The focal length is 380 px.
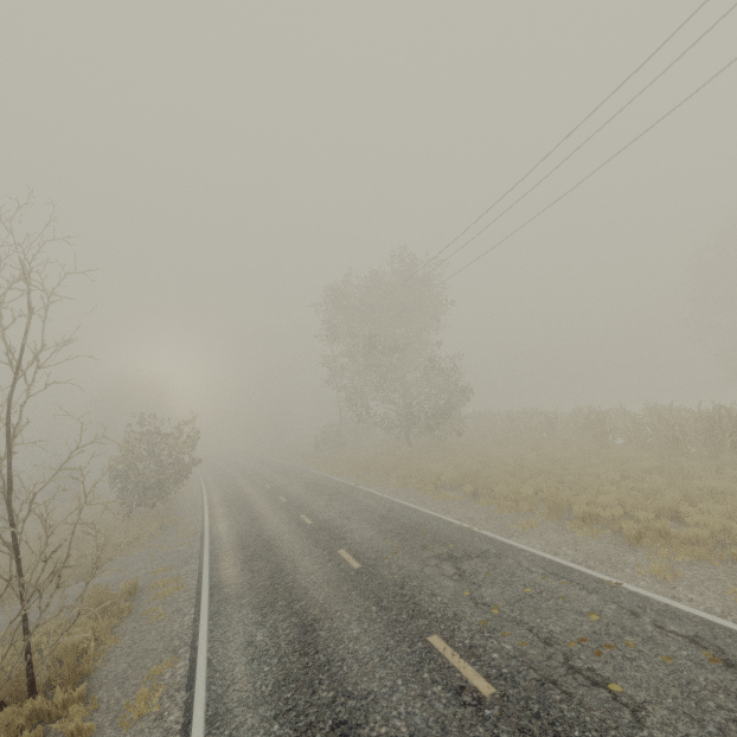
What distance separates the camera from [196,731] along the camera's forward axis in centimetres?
546

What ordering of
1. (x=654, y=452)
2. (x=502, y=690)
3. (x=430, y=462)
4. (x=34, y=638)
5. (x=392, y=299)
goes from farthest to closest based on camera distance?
(x=392, y=299)
(x=430, y=462)
(x=654, y=452)
(x=34, y=638)
(x=502, y=690)

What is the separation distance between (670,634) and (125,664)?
983 centimetres

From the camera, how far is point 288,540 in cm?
1265

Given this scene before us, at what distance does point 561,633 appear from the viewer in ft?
19.4

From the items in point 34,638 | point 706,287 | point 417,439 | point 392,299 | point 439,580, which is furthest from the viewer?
point 706,287

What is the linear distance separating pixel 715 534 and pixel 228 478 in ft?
101

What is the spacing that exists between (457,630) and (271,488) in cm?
1809

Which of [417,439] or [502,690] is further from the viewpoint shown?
[417,439]

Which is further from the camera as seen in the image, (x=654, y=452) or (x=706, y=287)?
(x=706, y=287)

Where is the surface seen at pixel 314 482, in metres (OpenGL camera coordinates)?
(-3.19, -6.74, -22.35)

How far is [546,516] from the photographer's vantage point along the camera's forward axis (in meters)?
11.2

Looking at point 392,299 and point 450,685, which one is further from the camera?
point 392,299

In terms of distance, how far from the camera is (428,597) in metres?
7.59

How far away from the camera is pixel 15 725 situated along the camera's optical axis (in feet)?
19.7

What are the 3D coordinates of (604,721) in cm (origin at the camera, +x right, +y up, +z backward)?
(267, -398, -436)

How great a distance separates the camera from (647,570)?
745 cm

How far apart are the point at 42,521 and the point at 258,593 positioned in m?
4.86

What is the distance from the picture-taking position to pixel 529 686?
501cm

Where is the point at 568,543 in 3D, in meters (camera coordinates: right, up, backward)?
(4.89, -4.29, -9.40)

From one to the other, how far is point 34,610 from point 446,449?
2158 centimetres
